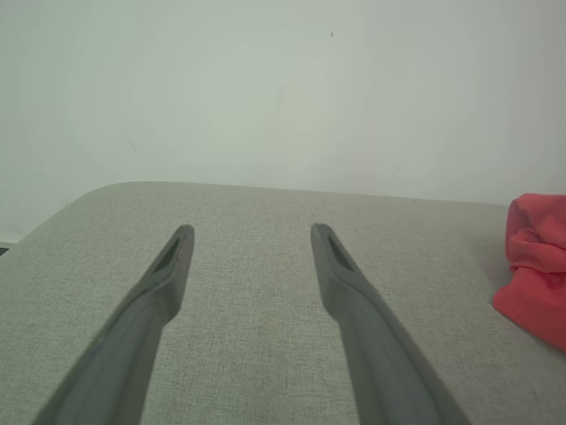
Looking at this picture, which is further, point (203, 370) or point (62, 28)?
point (62, 28)

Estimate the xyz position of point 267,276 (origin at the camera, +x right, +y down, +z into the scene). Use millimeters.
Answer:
(-14, 62, 271)

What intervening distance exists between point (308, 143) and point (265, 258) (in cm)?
38.4

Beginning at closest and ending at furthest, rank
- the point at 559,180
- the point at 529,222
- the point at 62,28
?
the point at 529,222 < the point at 62,28 < the point at 559,180

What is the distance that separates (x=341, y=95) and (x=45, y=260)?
1.832 ft

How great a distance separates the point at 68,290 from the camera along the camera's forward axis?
23.5cm

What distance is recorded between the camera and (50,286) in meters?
0.239

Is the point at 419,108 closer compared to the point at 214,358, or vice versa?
the point at 214,358

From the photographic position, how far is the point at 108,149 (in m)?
0.597

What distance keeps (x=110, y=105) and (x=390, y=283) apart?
0.615 m

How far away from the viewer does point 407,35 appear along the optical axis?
0.548 meters

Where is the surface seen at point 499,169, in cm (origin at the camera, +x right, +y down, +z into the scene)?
(47.1, -9.4, 66.7)

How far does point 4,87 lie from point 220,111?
473mm

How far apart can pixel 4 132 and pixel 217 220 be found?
0.619 metres

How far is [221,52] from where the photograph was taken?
53.9 cm

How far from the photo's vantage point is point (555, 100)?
0.612 metres

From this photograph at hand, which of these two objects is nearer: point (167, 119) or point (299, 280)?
point (299, 280)

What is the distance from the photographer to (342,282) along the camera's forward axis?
3.23 inches

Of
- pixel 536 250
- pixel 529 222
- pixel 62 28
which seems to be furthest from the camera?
pixel 62 28

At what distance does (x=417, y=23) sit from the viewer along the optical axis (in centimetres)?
54.1

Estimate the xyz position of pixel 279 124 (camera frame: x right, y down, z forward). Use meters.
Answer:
(-0.007, -0.183, 0.599)

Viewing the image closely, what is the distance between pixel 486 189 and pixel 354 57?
1.387 feet

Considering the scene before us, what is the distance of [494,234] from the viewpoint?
0.399 meters
